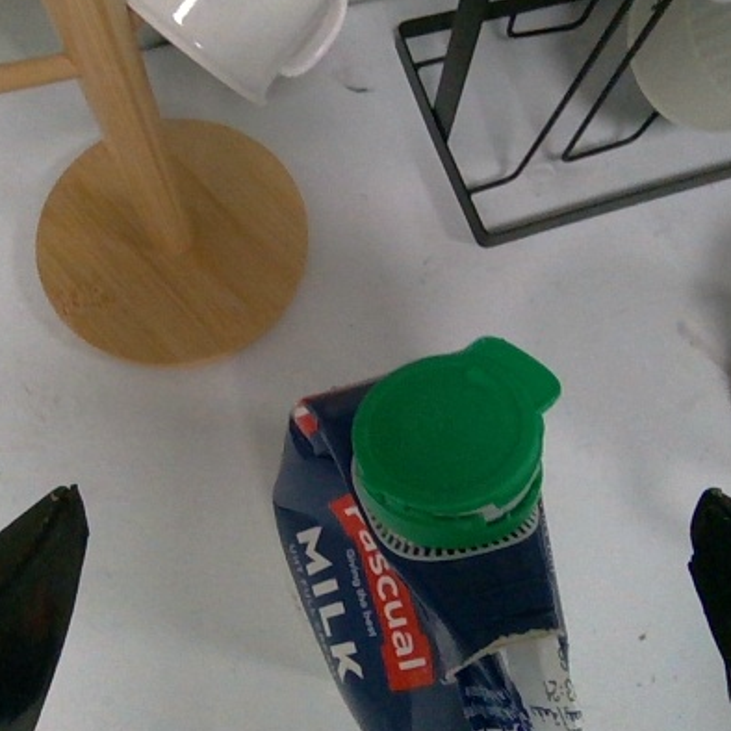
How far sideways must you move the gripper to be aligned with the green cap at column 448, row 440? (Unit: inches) It comes to 0.5in to the right.
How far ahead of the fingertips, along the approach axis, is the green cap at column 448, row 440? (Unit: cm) Looks like 1.8cm.
